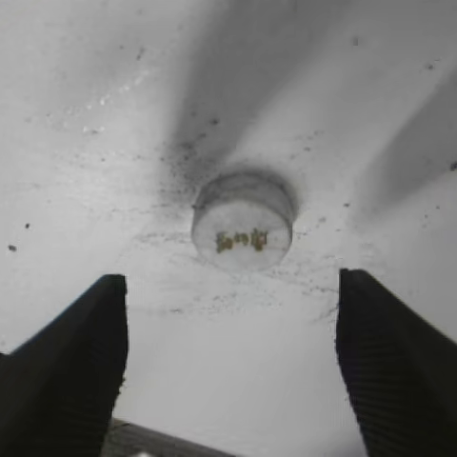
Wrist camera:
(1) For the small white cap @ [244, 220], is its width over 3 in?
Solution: No.
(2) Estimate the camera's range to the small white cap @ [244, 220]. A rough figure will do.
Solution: 13 cm.
